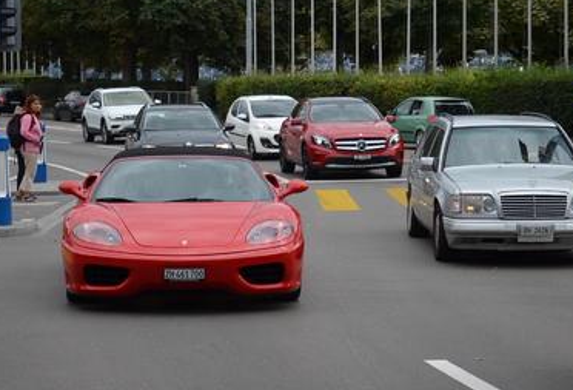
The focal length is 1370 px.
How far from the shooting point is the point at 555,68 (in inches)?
1474

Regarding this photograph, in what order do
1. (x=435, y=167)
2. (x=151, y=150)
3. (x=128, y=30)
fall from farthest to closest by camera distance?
(x=128, y=30) → (x=435, y=167) → (x=151, y=150)

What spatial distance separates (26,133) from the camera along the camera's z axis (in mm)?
23237

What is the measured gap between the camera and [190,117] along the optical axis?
2694cm

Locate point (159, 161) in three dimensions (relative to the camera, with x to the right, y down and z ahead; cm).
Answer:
(-116, -31, 1245)

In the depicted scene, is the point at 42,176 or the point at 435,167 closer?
the point at 435,167

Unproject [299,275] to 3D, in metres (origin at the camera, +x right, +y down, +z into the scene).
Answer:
(0.11, 0.66, 11.32)

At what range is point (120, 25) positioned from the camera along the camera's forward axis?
238 ft

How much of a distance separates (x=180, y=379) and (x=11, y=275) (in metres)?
5.78

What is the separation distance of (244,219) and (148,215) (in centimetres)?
81

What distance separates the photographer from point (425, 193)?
1553 centimetres

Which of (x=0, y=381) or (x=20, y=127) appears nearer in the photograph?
(x=0, y=381)

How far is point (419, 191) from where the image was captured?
52.8 feet

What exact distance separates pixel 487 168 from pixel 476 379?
6778 millimetres

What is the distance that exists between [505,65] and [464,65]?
2830 millimetres

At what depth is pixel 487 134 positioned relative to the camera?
609 inches

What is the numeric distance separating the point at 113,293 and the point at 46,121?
66.8 meters

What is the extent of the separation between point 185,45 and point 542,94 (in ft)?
118

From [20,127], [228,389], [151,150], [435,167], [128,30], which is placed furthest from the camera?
[128,30]

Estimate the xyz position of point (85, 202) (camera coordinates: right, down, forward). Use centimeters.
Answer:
(-176, 7, 1198)

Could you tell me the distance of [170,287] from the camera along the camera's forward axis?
10853 mm

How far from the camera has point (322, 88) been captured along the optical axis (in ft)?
163

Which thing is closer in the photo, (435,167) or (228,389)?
(228,389)
